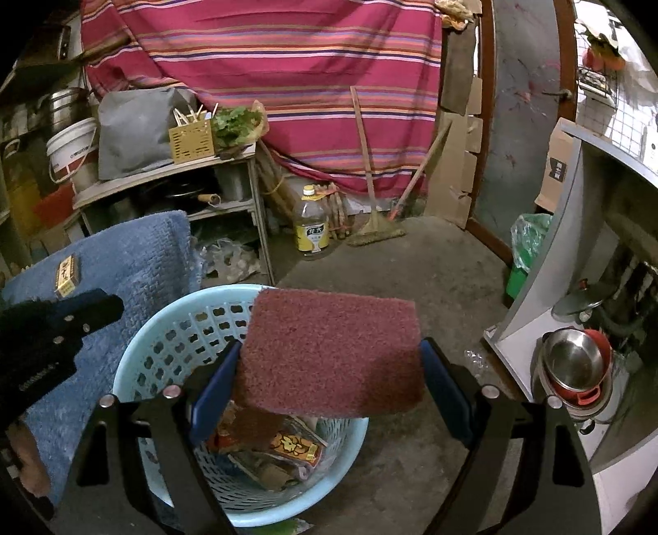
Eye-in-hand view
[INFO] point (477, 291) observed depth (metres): 1.002
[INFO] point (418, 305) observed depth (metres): 0.952
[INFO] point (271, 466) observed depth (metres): 0.247
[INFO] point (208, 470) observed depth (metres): 0.229
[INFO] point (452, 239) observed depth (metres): 1.335
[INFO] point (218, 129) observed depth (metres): 0.759
